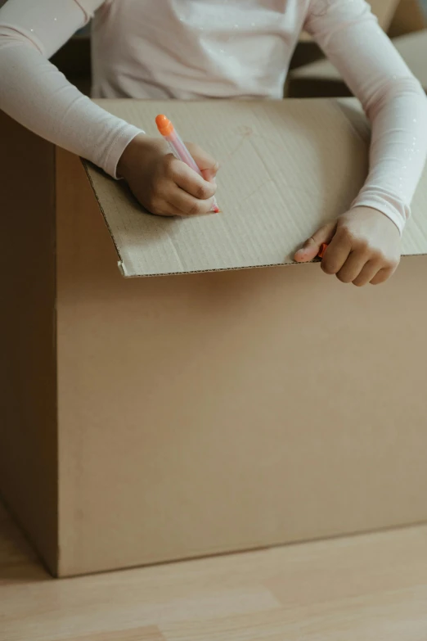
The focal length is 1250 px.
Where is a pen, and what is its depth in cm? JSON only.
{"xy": [179, 148], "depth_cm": 133.4}
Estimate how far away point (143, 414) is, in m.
1.55
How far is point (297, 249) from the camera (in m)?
1.37
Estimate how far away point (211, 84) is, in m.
1.59
